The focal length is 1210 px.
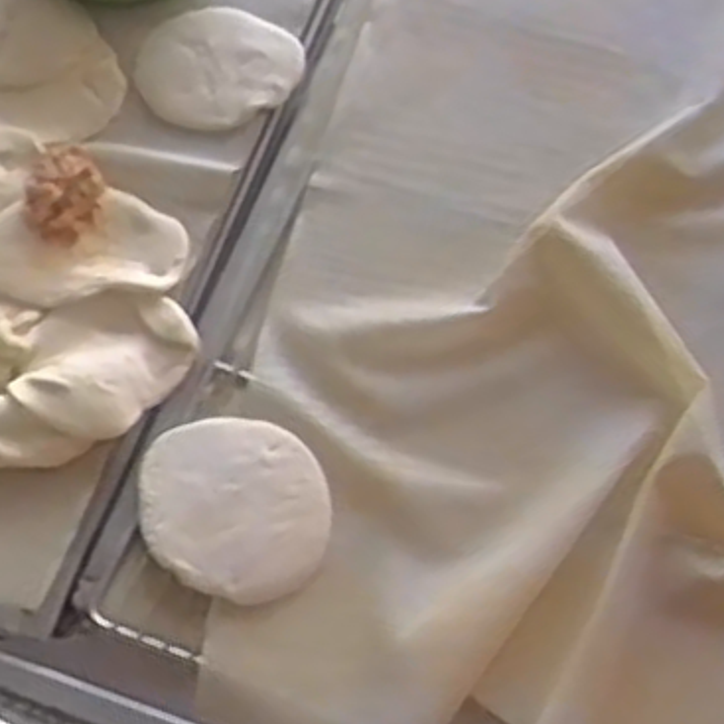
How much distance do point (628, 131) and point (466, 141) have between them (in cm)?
10.0

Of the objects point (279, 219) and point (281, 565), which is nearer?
point (281, 565)

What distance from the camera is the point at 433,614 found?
1.974 ft

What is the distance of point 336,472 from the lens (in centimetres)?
64.2

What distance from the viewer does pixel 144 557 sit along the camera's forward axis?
624 mm

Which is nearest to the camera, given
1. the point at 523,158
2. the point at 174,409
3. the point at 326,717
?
the point at 326,717

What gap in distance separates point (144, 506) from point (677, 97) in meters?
0.41

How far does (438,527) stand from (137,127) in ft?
1.01

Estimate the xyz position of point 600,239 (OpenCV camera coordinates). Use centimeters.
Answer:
(13.6, -7.0, 68.3)

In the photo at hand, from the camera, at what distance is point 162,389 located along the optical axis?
0.66 metres

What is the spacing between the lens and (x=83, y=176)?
27.78 inches

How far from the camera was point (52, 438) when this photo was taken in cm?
64.2

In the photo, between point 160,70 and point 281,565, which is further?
point 160,70

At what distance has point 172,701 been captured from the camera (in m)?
0.60

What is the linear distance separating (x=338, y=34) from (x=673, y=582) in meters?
0.41

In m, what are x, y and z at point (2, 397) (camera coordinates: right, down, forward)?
(-0.188, 0.018, 0.645)

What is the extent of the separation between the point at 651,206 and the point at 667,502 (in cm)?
18.1

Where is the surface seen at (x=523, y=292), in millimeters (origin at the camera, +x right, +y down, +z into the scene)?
(89, -38, 667)

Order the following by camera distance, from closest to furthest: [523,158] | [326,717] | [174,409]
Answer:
[326,717]
[174,409]
[523,158]

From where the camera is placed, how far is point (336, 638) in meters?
0.60

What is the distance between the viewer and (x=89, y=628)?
61.5 centimetres

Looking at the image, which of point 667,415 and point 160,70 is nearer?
point 667,415
